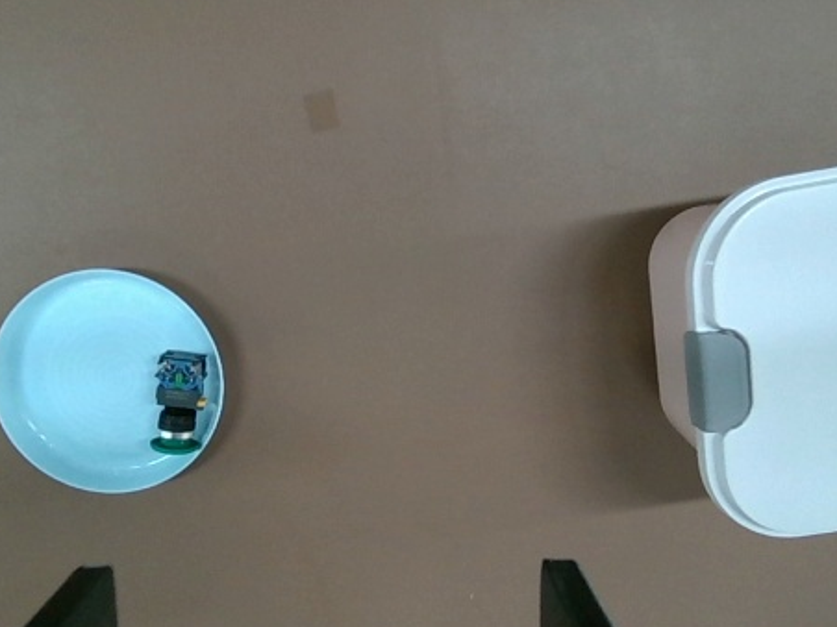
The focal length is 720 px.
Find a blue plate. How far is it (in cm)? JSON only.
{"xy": [78, 346], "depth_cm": 57.9}
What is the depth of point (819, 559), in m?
0.64
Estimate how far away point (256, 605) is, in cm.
62.7
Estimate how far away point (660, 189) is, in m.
0.58
